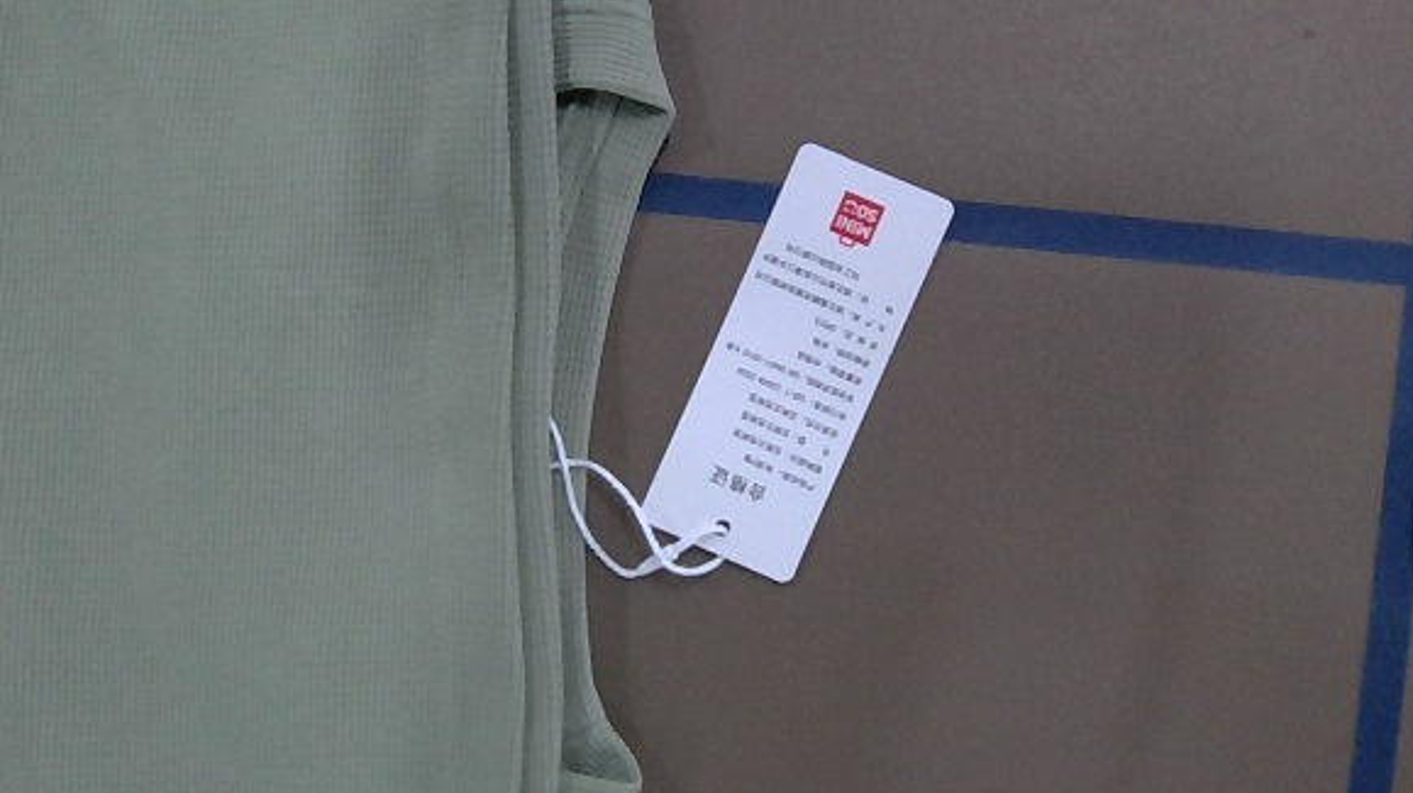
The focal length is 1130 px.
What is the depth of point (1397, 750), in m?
0.261
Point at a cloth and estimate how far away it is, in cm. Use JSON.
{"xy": [337, 111], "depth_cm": 27.6}
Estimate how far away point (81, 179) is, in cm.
27.9
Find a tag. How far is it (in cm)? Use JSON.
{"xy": [848, 245], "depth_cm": 27.0}
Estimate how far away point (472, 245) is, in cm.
27.1
